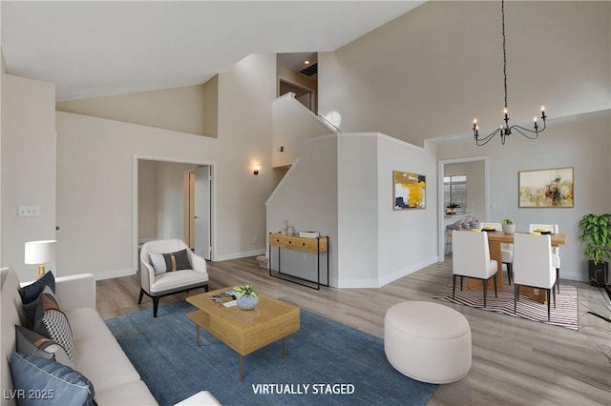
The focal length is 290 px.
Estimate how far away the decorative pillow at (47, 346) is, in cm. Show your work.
Opposite edges: (15, 338), (72, 361)
True size ~ 27.8 cm
Size in the image = sqrt((72 - 15)**2 + (361 - 338)**2) = 61 px
Distance from the camera = focal length * true size / size in the image = 290 * 27.8 / 61 = 132.2 cm
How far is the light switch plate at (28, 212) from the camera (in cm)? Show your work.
Opposite edges: (17, 211), (40, 211)
True size ~ 24.4 cm
Size in the image = 40 - 17 = 23 px
Distance from the camera = focal length * true size / size in the image = 290 * 24.4 / 23 = 307.7 cm
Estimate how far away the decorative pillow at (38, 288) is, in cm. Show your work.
Opposite edges: (19, 294), (55, 280)
True size ~ 25.2 cm
Size in the image = sqrt((55 - 19)**2 + (294 - 280)**2) = 39 px
Distance from the camera = focal length * true size / size in the image = 290 * 25.2 / 39 = 187.4 cm
